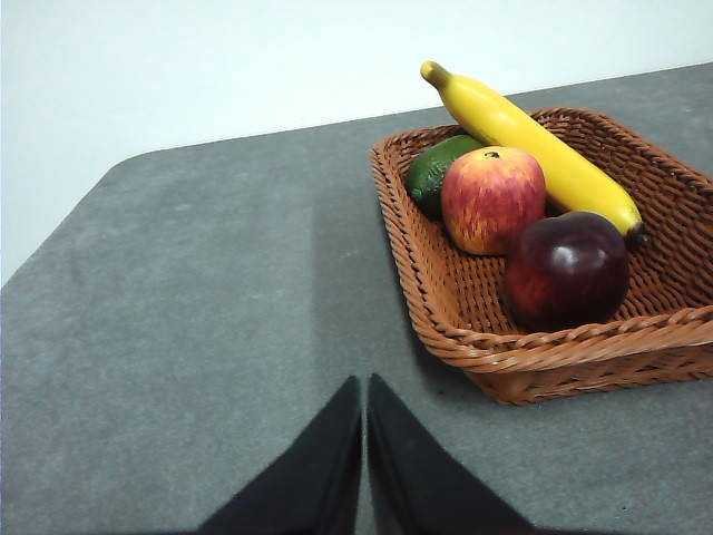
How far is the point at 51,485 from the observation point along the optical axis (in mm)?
255

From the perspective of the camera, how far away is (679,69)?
0.707 meters

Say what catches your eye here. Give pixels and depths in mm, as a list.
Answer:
- wicker basket (579,353): 207 mm
- plum (566,270): 251 mm

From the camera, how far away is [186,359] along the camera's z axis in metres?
0.323

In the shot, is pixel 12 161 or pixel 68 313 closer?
pixel 68 313

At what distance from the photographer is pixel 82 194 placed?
72.5 centimetres

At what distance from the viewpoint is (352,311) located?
0.342m

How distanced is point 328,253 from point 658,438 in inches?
10.18

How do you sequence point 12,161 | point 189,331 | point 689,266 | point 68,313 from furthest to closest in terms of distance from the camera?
1. point 12,161
2. point 68,313
3. point 189,331
4. point 689,266

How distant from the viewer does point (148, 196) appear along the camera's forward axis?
0.567 meters

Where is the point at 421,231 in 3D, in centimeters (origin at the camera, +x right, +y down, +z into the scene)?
(3.9, -2.6, 34.9)

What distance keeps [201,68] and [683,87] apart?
614 mm

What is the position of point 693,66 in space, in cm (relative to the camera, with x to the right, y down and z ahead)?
(46.2, -28.4, 71.3)

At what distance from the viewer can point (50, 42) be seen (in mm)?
618

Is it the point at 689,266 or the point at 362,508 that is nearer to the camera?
the point at 362,508

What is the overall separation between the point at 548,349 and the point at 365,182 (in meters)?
0.344

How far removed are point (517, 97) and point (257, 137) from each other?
1.190 feet

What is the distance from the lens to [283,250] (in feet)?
1.391
